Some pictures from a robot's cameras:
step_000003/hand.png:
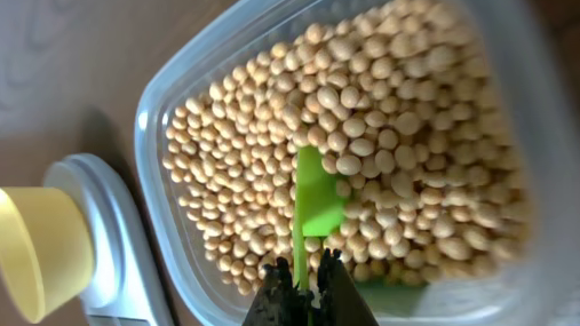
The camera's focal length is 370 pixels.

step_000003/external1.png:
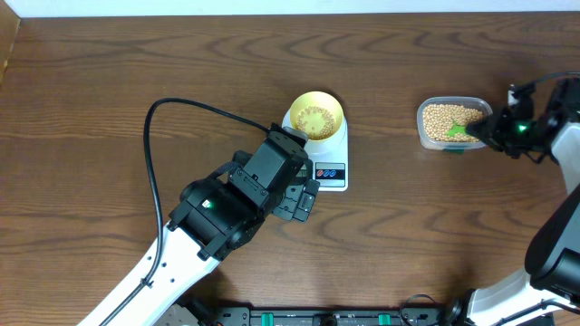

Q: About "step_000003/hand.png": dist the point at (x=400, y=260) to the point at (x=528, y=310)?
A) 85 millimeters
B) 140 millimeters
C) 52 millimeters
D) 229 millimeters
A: C
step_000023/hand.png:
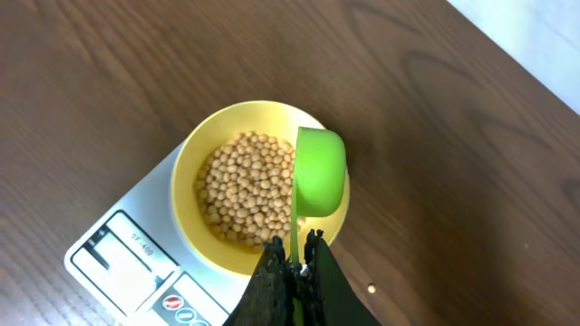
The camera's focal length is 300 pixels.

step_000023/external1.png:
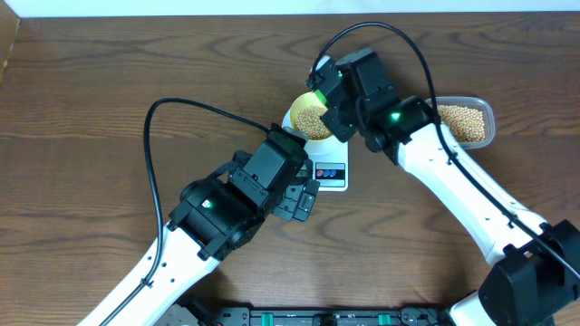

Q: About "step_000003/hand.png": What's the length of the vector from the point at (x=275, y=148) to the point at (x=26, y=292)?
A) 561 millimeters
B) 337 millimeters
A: B
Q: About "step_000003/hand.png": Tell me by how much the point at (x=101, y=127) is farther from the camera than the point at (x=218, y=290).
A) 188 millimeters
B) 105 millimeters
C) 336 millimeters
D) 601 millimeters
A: A
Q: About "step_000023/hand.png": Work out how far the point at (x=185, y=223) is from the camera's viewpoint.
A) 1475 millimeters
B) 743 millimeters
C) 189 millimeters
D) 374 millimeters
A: C
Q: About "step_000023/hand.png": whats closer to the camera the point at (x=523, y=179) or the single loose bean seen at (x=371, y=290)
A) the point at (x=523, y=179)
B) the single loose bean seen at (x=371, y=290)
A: B
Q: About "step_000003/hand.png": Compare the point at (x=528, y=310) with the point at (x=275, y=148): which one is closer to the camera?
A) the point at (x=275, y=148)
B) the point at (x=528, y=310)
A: B
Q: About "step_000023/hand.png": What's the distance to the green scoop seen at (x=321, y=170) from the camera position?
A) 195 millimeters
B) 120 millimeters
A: B
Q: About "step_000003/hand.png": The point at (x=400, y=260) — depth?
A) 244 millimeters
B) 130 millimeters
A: B
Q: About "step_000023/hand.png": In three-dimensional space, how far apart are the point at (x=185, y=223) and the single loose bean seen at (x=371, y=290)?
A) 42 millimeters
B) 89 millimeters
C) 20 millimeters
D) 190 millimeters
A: D
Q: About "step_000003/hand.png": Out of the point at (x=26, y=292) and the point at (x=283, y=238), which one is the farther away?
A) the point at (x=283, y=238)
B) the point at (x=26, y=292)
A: B
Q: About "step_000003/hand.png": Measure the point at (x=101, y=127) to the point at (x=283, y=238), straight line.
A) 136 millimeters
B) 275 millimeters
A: B
